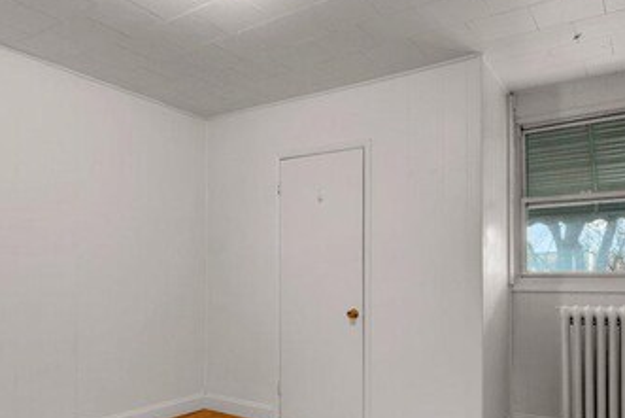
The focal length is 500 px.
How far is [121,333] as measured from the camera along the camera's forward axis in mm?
3973

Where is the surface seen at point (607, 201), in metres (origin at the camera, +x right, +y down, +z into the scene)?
(2.29, -0.02, 4.16)

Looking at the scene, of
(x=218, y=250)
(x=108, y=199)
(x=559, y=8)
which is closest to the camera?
(x=559, y=8)

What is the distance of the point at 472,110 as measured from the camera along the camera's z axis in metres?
3.69

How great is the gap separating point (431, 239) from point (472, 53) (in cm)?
128

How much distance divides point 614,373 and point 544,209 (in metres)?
1.42

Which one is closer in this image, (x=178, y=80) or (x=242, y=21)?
(x=242, y=21)

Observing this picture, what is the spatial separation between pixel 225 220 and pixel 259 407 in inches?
70.0

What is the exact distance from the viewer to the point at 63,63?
377cm

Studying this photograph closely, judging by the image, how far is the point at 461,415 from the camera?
11.0 feet

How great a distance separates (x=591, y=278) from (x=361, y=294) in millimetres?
1804

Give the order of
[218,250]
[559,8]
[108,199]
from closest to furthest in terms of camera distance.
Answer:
1. [559,8]
2. [108,199]
3. [218,250]

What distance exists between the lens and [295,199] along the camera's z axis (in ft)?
14.5

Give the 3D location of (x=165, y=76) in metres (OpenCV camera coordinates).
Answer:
(-1.15, -0.99, 4.03)

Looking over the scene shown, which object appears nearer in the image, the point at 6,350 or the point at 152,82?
the point at 6,350

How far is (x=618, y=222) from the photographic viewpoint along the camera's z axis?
4123 millimetres

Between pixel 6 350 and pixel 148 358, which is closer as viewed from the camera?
pixel 6 350

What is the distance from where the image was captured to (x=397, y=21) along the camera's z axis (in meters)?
3.26

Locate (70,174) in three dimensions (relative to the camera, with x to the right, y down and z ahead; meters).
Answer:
(-1.84, -0.23, 3.79)

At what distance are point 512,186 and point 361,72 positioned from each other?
1.57m

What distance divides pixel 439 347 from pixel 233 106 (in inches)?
110

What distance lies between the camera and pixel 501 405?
12.5ft

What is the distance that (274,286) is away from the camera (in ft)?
14.5
